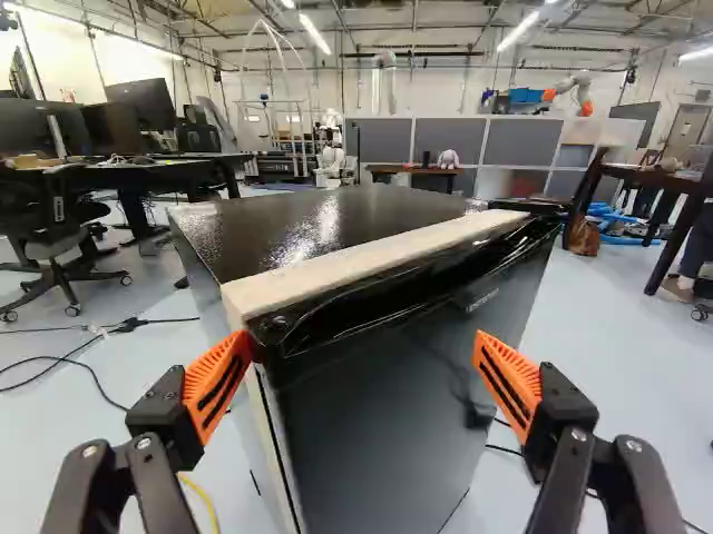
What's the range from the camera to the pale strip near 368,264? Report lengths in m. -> 0.23 metres
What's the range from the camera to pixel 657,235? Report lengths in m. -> 2.83 metres
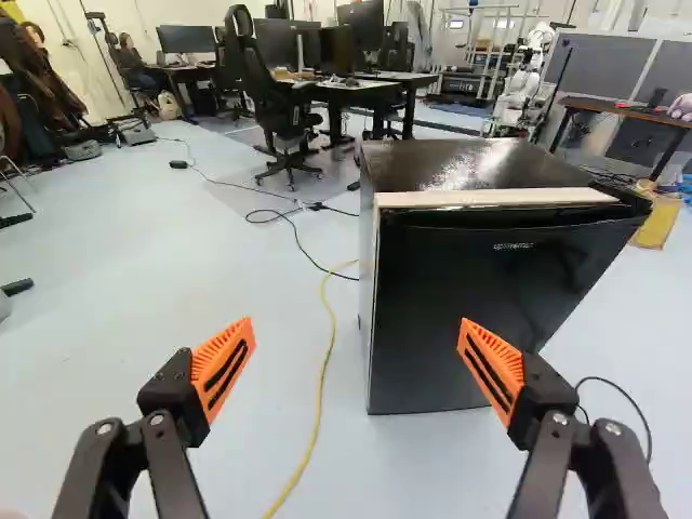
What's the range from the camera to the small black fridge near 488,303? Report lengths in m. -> 0.54 metres
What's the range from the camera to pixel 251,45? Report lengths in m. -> 1.66 metres
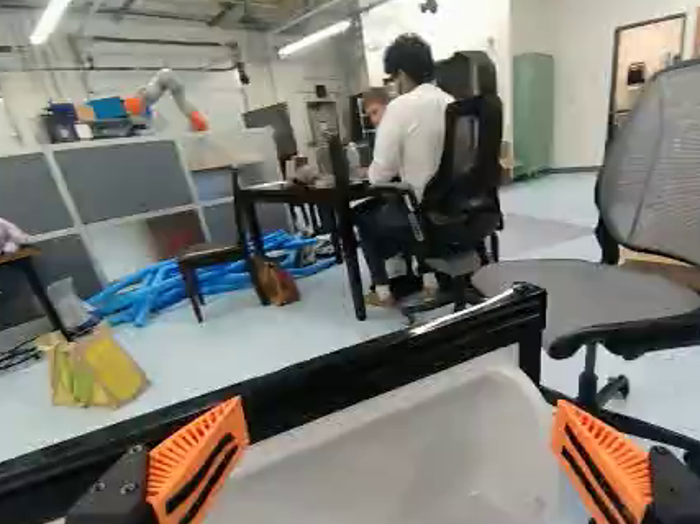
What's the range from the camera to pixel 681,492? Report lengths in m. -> 0.10 metres
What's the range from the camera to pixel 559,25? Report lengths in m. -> 6.69 metres
